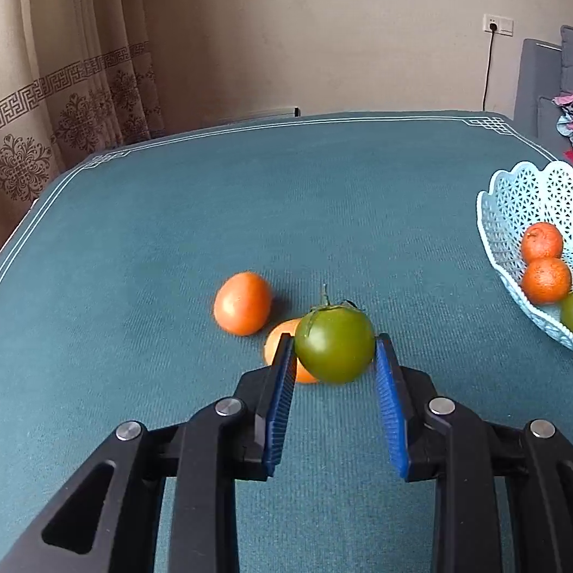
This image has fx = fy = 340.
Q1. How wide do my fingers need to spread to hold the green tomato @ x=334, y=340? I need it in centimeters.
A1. 2.9 cm

